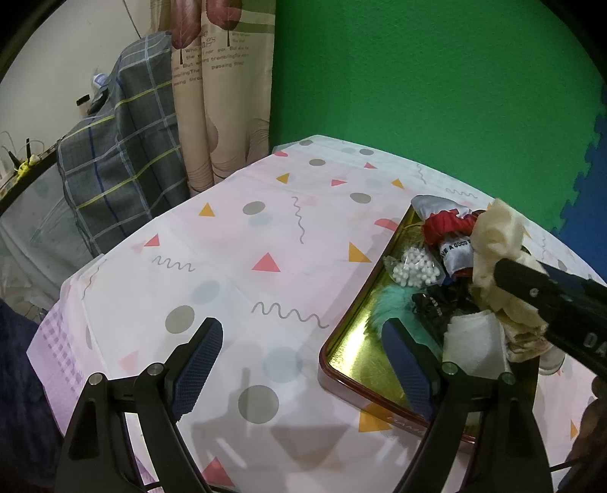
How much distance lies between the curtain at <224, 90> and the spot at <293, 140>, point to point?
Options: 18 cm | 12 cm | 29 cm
29 cm
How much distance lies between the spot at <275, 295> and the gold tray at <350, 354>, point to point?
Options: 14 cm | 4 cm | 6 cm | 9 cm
9 cm
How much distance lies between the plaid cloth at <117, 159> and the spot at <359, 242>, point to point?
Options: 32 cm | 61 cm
61 cm
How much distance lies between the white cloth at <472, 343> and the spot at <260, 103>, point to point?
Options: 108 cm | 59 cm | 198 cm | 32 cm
59 cm
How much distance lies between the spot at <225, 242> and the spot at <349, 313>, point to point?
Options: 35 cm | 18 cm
18 cm
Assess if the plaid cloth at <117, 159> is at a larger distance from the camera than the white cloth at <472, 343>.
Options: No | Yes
Yes
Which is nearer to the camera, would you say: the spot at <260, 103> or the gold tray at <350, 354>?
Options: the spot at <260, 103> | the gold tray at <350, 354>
the gold tray at <350, 354>
